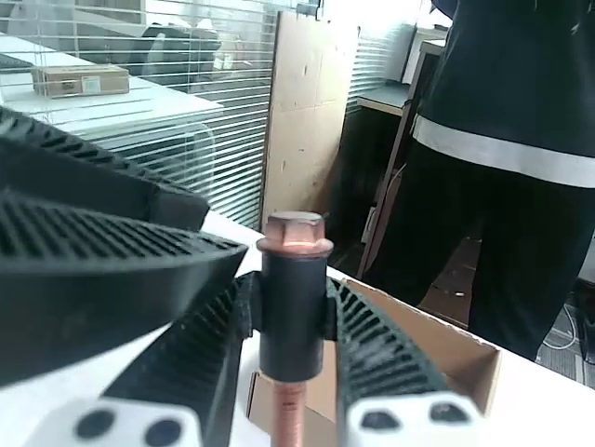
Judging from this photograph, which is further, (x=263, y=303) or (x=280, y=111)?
(x=280, y=111)

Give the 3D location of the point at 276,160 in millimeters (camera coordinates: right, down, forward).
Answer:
(-82, -174, 1151)

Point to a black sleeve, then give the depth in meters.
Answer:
(291, 297), 0.121 meters

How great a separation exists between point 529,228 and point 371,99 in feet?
2.86

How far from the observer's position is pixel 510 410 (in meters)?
0.36

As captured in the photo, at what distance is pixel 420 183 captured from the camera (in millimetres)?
866

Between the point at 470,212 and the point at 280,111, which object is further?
the point at 280,111

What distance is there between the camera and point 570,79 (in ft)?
2.13

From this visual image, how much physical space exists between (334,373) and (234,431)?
0.324 ft

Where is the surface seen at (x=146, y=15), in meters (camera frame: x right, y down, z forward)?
(-0.289, -0.376, 0.761)

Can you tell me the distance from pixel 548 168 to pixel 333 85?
2.397 feet

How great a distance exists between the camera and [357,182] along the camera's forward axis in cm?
171.7

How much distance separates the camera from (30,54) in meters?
0.65

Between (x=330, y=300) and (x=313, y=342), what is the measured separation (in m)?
0.01

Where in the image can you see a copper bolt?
(293, 234)

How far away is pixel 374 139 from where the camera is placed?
5.632 feet

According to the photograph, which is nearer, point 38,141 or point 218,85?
point 38,141

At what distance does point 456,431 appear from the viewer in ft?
0.23

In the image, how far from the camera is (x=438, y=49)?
0.96 metres
